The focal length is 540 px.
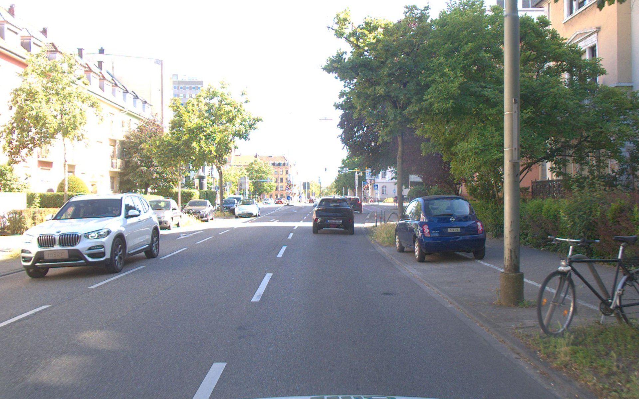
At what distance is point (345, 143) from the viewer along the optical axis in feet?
164

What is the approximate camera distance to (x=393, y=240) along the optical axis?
17.6 metres

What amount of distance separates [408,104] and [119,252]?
38.9ft

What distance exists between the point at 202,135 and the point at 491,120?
17.7 m

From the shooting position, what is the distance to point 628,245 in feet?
20.0

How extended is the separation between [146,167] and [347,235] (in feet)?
119

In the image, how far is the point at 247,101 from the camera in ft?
155

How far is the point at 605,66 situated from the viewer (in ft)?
74.9

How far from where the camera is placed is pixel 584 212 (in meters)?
12.2

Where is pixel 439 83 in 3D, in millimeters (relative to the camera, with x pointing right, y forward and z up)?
(3621, 16939, 3389)

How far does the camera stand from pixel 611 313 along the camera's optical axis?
605 centimetres

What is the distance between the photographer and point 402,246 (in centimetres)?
1514

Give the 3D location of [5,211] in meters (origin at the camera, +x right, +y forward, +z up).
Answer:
(-13.32, 22.43, -0.63)

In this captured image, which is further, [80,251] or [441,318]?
[80,251]

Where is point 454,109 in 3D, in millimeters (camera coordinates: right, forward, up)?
(4431, 18413, 2846)

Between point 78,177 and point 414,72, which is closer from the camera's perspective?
point 414,72

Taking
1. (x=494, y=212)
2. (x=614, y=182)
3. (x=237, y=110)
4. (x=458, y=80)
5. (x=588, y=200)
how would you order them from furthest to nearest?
(x=237, y=110) → (x=614, y=182) → (x=494, y=212) → (x=458, y=80) → (x=588, y=200)

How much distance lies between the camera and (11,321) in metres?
6.88

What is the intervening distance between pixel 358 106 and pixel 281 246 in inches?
214

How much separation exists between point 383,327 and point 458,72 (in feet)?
37.6

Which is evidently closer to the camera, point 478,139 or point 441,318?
point 441,318

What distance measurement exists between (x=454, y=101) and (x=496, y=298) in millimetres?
11794

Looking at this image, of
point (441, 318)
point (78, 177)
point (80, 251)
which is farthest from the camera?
point (78, 177)
